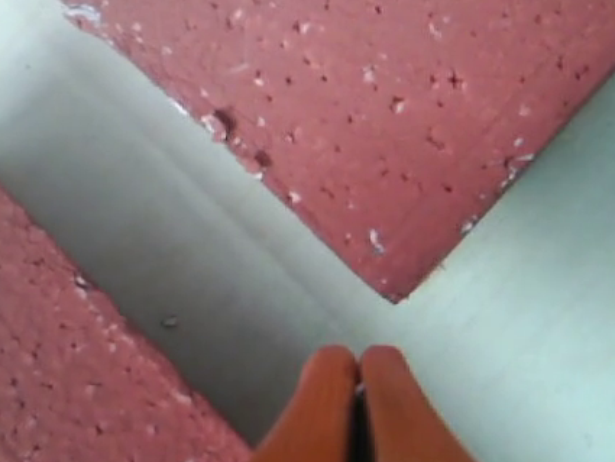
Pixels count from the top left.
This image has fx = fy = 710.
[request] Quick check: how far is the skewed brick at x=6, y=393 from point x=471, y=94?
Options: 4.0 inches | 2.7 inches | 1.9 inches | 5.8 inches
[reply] 4.0 inches
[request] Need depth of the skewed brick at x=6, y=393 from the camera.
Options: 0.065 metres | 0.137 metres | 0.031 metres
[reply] 0.137 metres
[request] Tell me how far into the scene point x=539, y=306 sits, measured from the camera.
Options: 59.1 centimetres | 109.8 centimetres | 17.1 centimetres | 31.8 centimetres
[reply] 17.1 centimetres
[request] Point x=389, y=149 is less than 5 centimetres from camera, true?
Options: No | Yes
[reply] No
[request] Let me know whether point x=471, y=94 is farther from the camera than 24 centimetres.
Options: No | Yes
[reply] No
